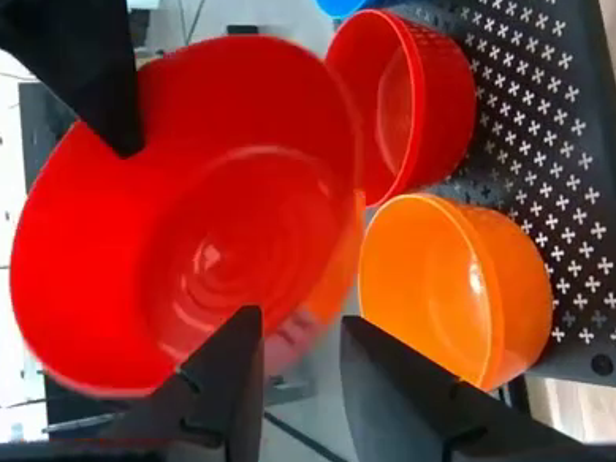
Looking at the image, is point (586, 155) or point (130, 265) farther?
point (586, 155)

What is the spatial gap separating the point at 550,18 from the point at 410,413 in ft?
0.808

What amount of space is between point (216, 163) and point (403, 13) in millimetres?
223

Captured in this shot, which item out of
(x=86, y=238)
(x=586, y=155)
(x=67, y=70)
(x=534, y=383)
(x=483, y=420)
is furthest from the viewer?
(x=534, y=383)

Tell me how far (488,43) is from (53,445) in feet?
1.012

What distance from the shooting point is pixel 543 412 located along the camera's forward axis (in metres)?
0.456

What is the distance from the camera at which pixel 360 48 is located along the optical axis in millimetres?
345

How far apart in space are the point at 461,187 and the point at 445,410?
0.270 m

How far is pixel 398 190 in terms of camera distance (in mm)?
295

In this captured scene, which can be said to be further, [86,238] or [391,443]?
[86,238]

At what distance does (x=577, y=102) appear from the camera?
249 mm

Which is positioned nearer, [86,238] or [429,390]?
[429,390]

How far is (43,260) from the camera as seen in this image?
16.7 cm

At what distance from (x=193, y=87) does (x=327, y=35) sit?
2544 millimetres

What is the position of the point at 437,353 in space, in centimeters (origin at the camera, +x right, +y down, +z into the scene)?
(8.0, 7.7, 32.7)

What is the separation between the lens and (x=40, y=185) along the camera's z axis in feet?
0.560

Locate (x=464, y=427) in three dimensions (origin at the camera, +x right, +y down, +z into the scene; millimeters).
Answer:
(19, 24, 63)

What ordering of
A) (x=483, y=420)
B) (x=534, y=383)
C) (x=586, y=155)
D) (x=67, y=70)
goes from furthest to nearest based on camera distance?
(x=534, y=383)
(x=586, y=155)
(x=67, y=70)
(x=483, y=420)

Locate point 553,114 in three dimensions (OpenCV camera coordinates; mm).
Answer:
(117, -56, 261)

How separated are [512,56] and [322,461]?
10.404ft

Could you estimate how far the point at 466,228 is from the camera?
25.1 centimetres

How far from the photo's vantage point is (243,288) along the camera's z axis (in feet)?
0.595

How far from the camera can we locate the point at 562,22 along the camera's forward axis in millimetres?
251
